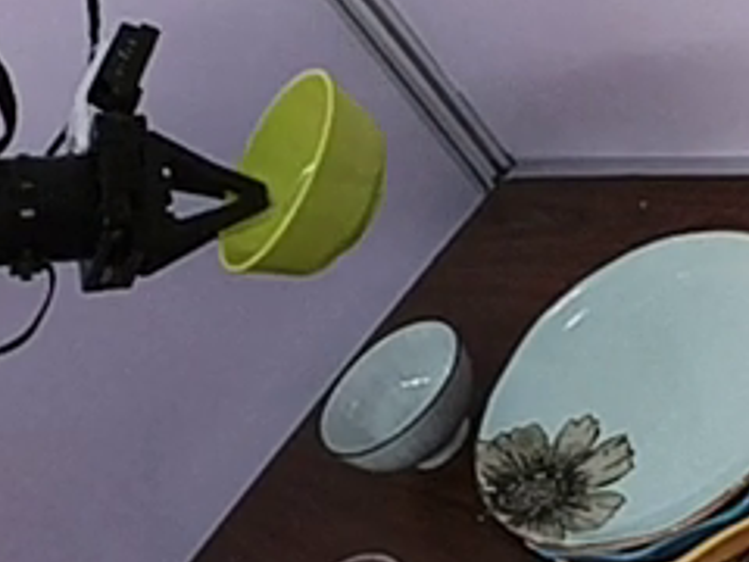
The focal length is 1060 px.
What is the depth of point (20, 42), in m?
0.713
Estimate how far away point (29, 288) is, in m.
0.739
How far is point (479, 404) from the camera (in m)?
0.712
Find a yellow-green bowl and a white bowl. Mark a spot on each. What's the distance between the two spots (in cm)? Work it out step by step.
Yellow-green bowl: at (316, 145), depth ≈ 51.6 cm
White bowl: at (394, 413), depth ≈ 70.1 cm
Difference across the image ≈ 14.2 cm
Depth difference = 70.1 − 51.6 = 18.5 cm
Distance = √(difference across the image² + depth difference²) = √(14.2² + 18.5²) = 23.3 cm
